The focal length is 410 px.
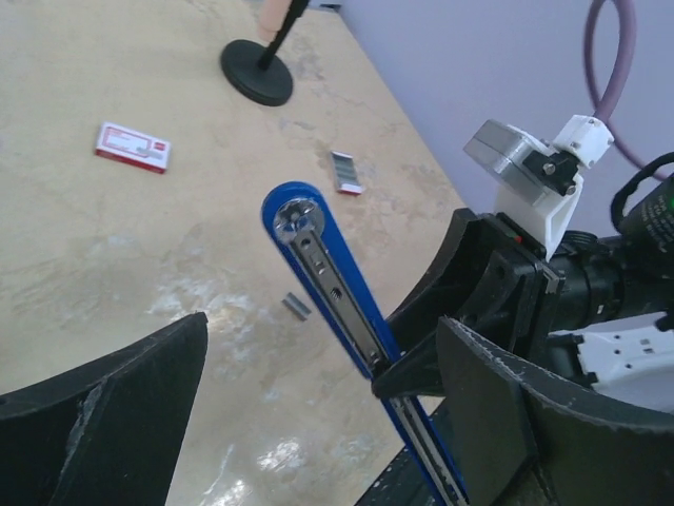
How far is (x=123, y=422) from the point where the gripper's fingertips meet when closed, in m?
0.072

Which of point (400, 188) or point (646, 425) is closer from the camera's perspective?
point (646, 425)

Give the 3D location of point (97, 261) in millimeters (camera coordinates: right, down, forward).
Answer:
(-226, 5, 374)

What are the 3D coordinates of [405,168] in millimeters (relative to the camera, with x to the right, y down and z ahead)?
(113, -160, 744)

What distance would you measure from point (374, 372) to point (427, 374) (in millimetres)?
33

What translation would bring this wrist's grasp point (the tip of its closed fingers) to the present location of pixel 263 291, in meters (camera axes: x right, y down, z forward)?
(-0.082, 0.015, 0.314)

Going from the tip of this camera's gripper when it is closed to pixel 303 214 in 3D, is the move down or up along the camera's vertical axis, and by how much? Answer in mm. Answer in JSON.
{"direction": "up", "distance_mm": 46}

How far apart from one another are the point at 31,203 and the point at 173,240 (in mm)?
124

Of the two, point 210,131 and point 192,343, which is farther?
point 210,131

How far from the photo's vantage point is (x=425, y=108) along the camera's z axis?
83.4 cm

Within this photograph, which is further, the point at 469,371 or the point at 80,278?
the point at 80,278

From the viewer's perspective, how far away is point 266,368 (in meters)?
0.425

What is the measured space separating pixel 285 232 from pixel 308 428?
0.282 meters

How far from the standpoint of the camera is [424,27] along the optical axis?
2.583 feet

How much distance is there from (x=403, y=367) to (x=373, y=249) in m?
0.354

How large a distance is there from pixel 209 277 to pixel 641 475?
42.0cm

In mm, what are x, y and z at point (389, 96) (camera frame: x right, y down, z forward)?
(92, -322, 826)

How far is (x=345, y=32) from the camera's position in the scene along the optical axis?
839mm

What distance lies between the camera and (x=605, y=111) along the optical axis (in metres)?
0.204

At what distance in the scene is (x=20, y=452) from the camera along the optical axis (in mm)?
61

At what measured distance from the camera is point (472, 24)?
72.9cm

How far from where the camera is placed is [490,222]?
249 mm

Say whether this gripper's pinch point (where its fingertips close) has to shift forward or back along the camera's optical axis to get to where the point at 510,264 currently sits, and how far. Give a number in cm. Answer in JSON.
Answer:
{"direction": "forward", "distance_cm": 6.6}

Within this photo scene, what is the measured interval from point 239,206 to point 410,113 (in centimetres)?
51.1

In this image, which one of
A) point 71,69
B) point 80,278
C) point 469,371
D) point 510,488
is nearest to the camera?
point 510,488

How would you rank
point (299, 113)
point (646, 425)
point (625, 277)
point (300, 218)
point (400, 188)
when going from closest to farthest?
1. point (646, 425)
2. point (300, 218)
3. point (625, 277)
4. point (299, 113)
5. point (400, 188)

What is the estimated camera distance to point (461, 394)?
0.116 meters
